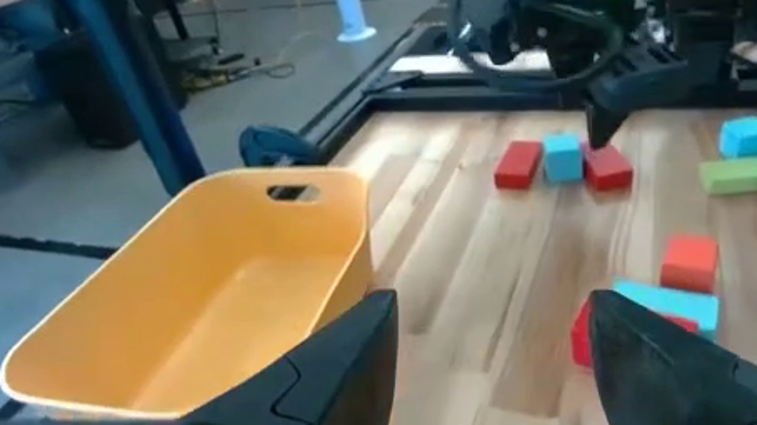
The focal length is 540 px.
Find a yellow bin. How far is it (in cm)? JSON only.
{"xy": [244, 267], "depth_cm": 42.5}
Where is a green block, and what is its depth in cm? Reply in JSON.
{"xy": [731, 175], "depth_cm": 41.6}
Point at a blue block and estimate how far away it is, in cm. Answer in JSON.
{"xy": [749, 137], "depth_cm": 43.1}
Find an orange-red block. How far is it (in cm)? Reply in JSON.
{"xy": [689, 262], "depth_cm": 32.4}
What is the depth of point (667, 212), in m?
0.412
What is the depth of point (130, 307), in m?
0.344
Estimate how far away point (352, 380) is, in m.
0.071
